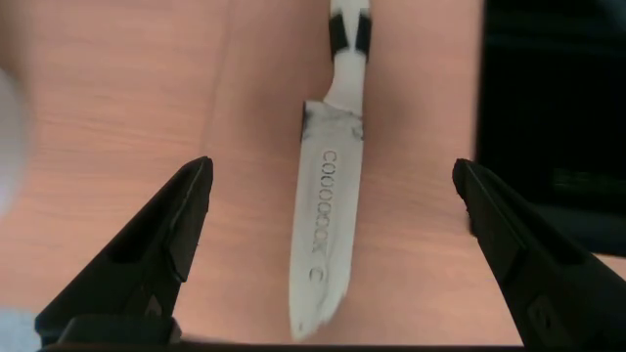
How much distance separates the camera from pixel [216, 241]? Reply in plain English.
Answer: The camera is 23.1 centimetres from pixel [216, 241].
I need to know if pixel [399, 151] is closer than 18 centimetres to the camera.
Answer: no
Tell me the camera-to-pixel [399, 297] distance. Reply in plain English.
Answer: Depth: 22.1 centimetres.
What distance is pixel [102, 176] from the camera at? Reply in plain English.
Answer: 24.2 centimetres.
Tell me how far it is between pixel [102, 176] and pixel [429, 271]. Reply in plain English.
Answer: That's roughly 25.2 centimetres.
